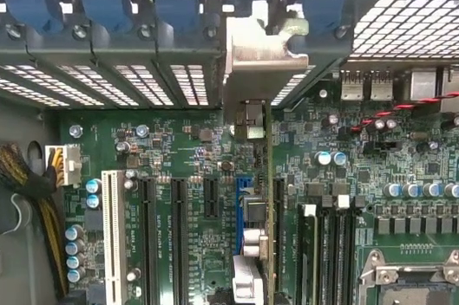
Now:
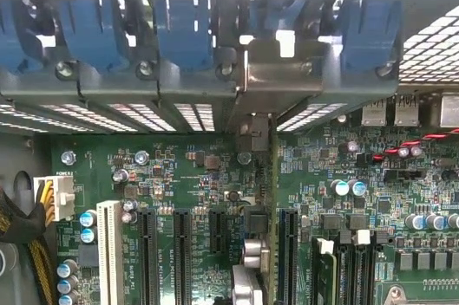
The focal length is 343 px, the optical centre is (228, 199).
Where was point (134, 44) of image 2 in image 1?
[136, 11]
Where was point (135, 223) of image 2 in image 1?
[136, 190]
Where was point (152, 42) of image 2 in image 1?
[151, 10]
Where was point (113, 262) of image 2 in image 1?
[116, 224]
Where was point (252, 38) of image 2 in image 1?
[233, 8]
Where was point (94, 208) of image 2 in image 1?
[99, 176]
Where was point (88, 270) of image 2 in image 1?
[93, 235]
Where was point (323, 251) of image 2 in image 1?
[306, 214]
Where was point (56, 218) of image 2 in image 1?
[65, 183]
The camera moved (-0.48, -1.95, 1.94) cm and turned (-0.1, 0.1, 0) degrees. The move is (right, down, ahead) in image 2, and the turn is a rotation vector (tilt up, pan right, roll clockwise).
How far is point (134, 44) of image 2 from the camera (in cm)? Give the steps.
In image 1: (136, 11)
Lens distortion: small
Corrected for the turn = (136, 11) rotated by (0.1, -0.1, 0) degrees = (135, 10)
Disparity in y = 10 − 44 = -34 px
Pixels from centre = 10 − 199 = -189 px
Depth = (focal length × move down − pixels from centre × move ahead) ÷ disparity = (343 × (-1.95) − (-189) × 1.94) ÷ (-34) = (-668.85 − (-366.66)) ÷ (-34) = -302.19 ÷ (-34) = 8.9 cm
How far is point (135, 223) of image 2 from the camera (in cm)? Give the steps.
In image 1: (136, 190)
Lens distortion: small
Corrected for the turn = (136, 190) rotated by (0.1, -0.1, 0) degrees = (135, 189)
Disparity in y = 189 − 223 = -34 px
Pixels from centre = 189 − 199 = -10 px
Depth = (focal length × move down − pixels from centre × move ahead) ÷ disparity = (343 × (-1.95) − (-10) × 1.94) ÷ (-34) = (-668.85 − (-19.4)) ÷ (-34) = -649.45 ÷ (-34) = 19.1 cm
